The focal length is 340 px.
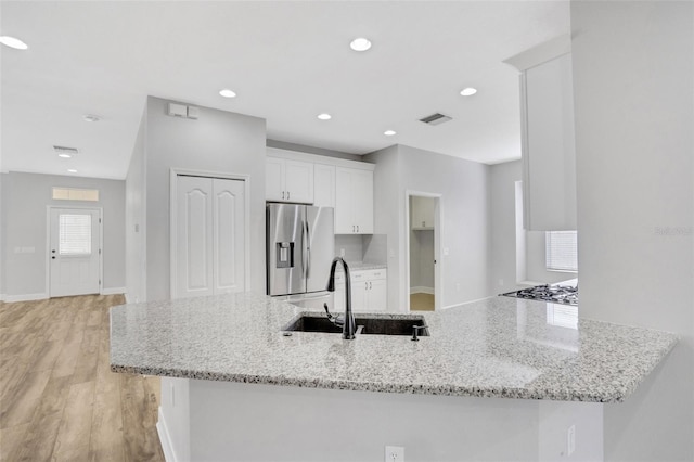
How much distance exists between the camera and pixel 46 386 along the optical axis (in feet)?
9.75

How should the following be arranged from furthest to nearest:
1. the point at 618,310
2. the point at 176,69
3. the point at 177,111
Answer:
1. the point at 177,111
2. the point at 176,69
3. the point at 618,310

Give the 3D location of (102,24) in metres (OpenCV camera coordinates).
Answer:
(-1.51, -1.28, 2.12)

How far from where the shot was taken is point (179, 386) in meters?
1.58

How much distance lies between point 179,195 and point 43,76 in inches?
53.5

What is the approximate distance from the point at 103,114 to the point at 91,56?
1.37 metres

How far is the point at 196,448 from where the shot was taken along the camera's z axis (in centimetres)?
129

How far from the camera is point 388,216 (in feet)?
16.8

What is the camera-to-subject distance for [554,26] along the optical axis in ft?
7.22

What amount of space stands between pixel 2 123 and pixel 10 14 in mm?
2711

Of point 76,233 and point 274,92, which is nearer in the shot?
point 274,92

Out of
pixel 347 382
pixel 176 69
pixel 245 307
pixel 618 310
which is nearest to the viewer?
pixel 347 382

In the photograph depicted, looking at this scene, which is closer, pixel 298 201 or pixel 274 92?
pixel 274 92

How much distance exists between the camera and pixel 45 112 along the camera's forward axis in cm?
358

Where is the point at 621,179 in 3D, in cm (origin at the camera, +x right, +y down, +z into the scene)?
(124, -23, 155)

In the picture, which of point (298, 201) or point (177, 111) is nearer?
point (177, 111)

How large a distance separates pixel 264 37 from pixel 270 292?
252 cm

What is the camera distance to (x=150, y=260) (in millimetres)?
3172

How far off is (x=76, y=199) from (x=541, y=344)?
29.9 ft

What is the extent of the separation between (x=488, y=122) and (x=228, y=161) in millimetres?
2970

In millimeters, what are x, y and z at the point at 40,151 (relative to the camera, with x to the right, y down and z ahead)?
(-4636, -1206, 5191)

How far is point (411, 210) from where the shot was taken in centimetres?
838

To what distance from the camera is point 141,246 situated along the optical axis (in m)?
3.39
